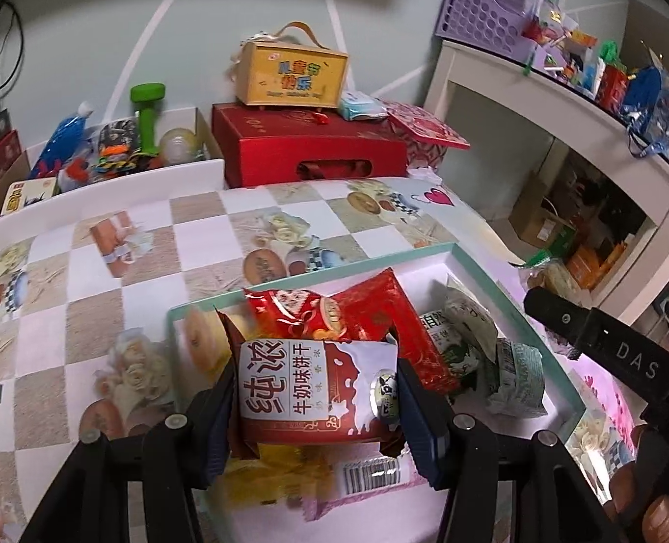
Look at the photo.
Prompt: What's the spatial distance between the point at (x=245, y=179) and the point at (x=354, y=29)? Report lengths in inches.
Response: Approximately 19in

Prompt: Could you estimate how far the point at (x=250, y=351) is from the camera? Report lengths in inches.
Response: Approximately 4in

Prompt: Okay, the point at (x=285, y=189) versus the point at (x=66, y=335): which one's closer to the camera?
Response: The point at (x=66, y=335)

